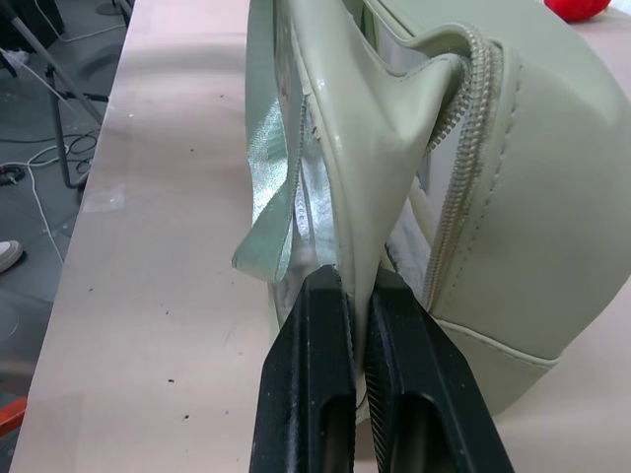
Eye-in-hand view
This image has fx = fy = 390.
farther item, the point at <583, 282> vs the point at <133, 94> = the point at <133, 94>
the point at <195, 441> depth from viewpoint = 6.8 in
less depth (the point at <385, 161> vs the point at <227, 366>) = the point at <385, 161>
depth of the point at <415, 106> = 3.0 in
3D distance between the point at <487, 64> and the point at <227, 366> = 6.9 in
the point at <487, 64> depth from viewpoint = 2.7 in
